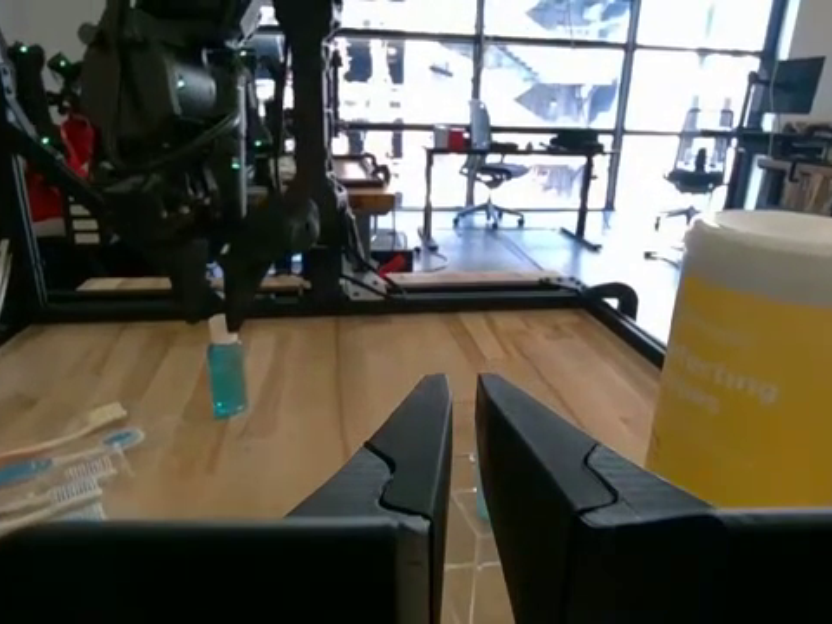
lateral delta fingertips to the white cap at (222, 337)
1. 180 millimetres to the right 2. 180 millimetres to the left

2

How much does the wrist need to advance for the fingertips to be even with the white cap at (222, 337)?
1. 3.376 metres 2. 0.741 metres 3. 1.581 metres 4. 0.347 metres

4

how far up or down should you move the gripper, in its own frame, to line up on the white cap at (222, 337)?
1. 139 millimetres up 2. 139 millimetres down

2

